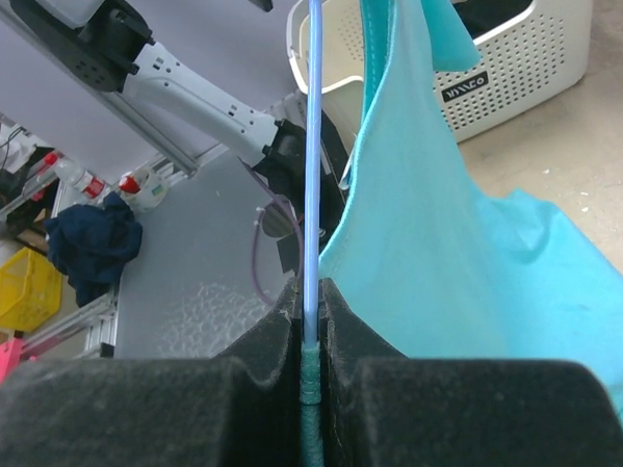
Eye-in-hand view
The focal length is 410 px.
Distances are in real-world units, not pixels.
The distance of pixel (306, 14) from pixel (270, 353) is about 27 inches.
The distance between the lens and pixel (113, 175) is 44 inches.
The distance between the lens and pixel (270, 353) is 3 inches.
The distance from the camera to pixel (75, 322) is 34 inches.
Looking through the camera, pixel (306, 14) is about 26 inches away.
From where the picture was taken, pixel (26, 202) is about 64 inches away.
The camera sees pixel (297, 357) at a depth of 3 inches.
